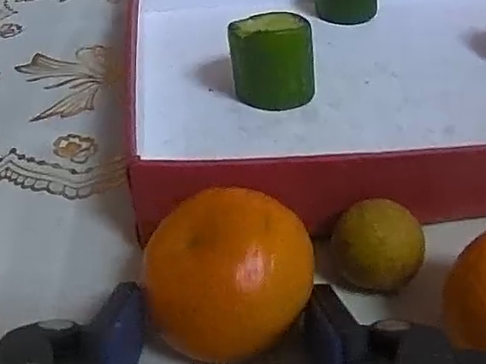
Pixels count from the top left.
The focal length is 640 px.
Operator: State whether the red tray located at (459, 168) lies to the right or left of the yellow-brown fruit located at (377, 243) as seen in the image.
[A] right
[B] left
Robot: A
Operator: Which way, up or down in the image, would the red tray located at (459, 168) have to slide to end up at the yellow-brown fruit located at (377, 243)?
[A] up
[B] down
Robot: B
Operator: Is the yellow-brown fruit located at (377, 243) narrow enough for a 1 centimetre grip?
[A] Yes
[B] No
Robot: B
